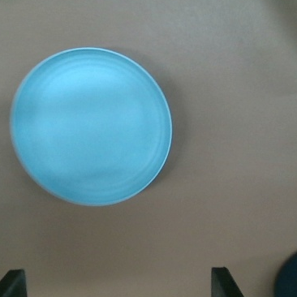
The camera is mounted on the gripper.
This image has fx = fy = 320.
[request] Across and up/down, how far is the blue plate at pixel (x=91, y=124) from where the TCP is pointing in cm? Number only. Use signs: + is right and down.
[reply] [-5.0, -7.4]
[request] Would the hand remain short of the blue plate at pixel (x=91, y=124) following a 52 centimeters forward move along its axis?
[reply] no
